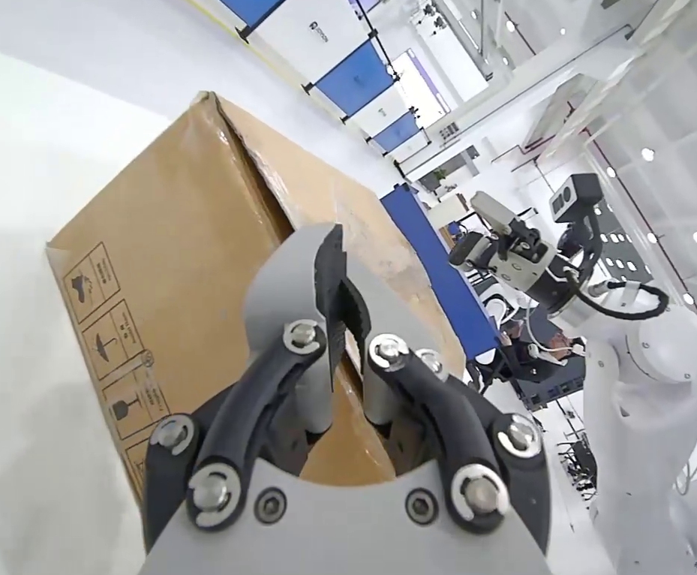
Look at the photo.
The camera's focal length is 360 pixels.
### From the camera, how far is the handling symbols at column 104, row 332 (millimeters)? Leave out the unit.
213

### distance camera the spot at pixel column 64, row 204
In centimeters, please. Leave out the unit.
25.6

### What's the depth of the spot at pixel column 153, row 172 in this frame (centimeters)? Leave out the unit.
18.9

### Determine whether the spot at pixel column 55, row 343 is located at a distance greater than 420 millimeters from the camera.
no

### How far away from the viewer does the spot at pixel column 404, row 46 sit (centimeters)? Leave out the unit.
622.3

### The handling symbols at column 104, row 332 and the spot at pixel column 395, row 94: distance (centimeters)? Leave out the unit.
605.8

